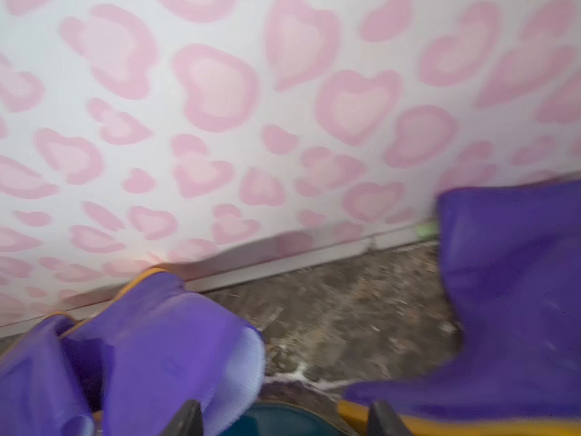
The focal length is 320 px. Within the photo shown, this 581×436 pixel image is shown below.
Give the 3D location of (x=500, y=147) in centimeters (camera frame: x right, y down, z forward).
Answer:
(21.8, -6.7, 33.9)

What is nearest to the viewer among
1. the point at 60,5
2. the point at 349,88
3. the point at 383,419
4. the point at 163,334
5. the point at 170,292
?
the point at 383,419

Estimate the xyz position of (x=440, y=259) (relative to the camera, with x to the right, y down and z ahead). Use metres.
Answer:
(0.176, 0.046, 0.373)

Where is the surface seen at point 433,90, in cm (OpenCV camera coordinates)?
(12.3, -10.2, 28.2)

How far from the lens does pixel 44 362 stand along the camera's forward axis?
33.3 cm

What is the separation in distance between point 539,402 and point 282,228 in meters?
0.291

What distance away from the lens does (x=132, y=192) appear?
0.343m

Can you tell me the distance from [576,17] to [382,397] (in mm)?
311

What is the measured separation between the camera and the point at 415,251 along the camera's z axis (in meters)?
0.396

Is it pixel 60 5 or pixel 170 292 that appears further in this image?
pixel 170 292

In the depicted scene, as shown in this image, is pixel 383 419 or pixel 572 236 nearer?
pixel 383 419

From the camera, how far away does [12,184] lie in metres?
0.318

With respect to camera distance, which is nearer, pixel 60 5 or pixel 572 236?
pixel 60 5

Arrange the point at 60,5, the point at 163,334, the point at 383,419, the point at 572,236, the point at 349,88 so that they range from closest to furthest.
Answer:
the point at 383,419 < the point at 60,5 < the point at 349,88 < the point at 163,334 < the point at 572,236

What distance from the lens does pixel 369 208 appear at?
40.0 cm

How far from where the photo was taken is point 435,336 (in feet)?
1.121

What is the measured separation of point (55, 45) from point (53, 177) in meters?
0.138

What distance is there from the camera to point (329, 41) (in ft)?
0.796

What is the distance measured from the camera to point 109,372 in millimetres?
313

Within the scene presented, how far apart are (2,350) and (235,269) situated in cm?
44.1

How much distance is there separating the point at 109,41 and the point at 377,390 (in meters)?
0.340

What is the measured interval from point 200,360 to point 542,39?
1.171ft

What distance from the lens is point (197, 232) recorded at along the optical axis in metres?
0.408
